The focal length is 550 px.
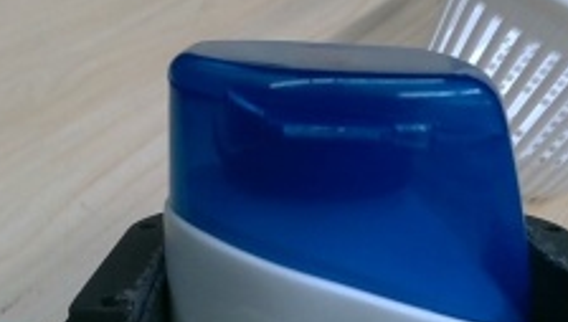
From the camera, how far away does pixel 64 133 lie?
240 mm

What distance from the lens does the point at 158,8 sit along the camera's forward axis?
0.987 feet

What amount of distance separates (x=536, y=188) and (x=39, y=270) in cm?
21.3

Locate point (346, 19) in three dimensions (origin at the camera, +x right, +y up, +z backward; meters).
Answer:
(0.036, 0.081, -0.326)

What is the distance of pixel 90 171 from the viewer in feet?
0.756

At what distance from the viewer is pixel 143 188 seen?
230mm

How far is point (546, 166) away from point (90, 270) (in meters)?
0.192

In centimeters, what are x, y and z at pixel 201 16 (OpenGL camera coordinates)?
(-4.4, 7.6, -30.3)

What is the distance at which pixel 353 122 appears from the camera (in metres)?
0.063

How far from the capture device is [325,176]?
2.49 inches

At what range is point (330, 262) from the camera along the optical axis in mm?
64

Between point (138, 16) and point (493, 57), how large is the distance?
179 mm

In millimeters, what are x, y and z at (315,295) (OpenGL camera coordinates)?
(4, -16, -63)

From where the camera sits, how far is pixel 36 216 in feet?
0.701

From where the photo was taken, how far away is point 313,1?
0.331m

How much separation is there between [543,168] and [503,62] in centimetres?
5.7
